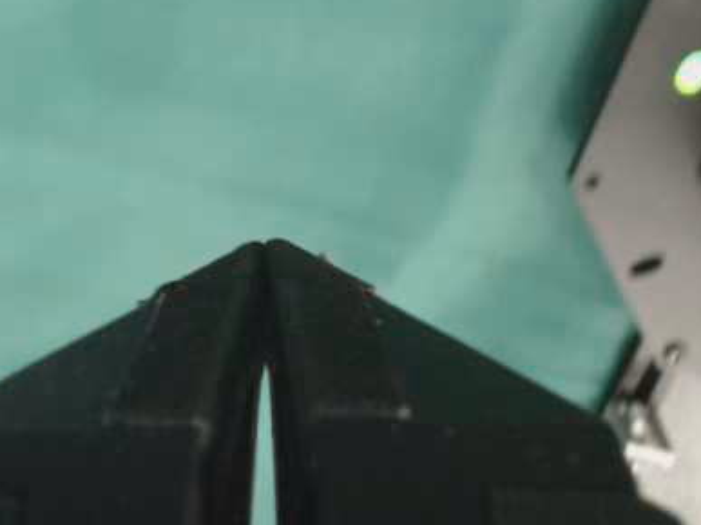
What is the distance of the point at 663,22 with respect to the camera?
15.11 inches

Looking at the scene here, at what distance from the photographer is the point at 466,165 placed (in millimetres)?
430

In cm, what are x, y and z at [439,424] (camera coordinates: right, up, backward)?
(0.7, -1.3, -9.4)

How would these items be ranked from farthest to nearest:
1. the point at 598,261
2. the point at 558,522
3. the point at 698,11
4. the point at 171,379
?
1. the point at 598,261
2. the point at 698,11
3. the point at 171,379
4. the point at 558,522

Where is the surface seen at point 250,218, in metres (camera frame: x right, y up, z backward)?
(-0.037, 0.017, -0.439)

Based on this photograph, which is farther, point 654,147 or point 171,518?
point 654,147

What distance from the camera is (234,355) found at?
0.397 ft

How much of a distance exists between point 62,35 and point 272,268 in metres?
0.289

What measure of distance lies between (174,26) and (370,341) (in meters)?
0.311

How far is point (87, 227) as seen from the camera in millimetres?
440

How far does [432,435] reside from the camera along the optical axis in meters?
0.092

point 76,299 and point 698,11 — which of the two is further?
point 76,299

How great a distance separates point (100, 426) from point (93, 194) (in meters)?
0.351

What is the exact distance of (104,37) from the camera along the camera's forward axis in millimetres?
405

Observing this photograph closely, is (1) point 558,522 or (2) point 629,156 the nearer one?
(1) point 558,522

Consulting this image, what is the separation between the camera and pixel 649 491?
483mm

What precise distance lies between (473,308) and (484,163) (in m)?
0.061

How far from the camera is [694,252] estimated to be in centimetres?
42.1

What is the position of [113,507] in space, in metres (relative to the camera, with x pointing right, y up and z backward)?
(-0.017, -0.017, -0.081)

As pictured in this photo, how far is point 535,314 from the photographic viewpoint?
18.06 inches

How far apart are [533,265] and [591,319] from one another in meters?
0.033

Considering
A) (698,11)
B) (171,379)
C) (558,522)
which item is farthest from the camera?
(698,11)

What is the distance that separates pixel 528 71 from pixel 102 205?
16.2 cm
